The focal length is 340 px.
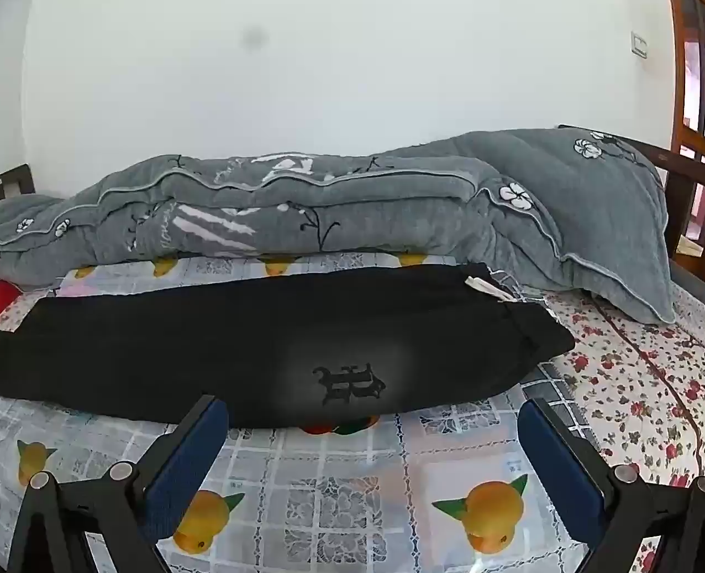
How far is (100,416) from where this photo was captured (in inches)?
11.93

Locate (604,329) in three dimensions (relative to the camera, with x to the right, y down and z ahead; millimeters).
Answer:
(399, 64, 431)

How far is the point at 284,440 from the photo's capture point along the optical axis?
0.294m

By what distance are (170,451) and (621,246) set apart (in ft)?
2.012

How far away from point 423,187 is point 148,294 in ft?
1.734

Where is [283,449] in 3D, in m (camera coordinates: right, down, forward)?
(-0.065, 0.149, 0.284)

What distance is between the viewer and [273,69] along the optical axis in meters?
0.742

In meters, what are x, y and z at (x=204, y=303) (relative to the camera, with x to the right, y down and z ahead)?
(-0.238, 0.026, 0.513)

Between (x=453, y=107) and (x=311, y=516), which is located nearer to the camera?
(x=311, y=516)

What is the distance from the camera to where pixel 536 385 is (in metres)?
0.333

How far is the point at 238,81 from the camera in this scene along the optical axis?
0.751 metres

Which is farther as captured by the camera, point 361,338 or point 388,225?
point 388,225

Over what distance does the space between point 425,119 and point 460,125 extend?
0.323 ft

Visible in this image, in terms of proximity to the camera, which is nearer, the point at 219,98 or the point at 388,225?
the point at 388,225

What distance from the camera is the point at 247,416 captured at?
0.308 metres

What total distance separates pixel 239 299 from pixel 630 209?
68.8cm

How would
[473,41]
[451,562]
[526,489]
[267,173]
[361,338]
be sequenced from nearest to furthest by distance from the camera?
[451,562] < [526,489] < [361,338] < [267,173] < [473,41]

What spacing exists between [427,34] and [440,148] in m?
0.338

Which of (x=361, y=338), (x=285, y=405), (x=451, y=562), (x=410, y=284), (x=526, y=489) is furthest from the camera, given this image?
(x=410, y=284)

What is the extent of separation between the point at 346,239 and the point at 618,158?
57.4cm

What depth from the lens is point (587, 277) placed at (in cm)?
45.0

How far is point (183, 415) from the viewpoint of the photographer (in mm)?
310

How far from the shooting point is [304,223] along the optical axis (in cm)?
57.8
